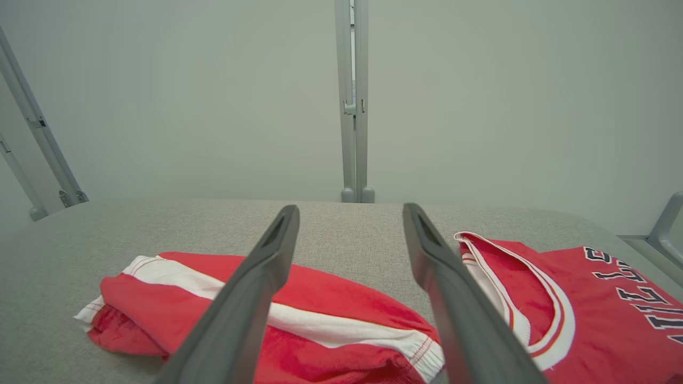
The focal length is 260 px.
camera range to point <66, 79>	27.6in
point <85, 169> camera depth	32.8in
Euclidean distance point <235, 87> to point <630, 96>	39.1in
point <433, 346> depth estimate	6.6in
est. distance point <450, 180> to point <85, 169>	46.0in
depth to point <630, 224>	29.3in
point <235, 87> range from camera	26.8in
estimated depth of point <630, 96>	23.5in
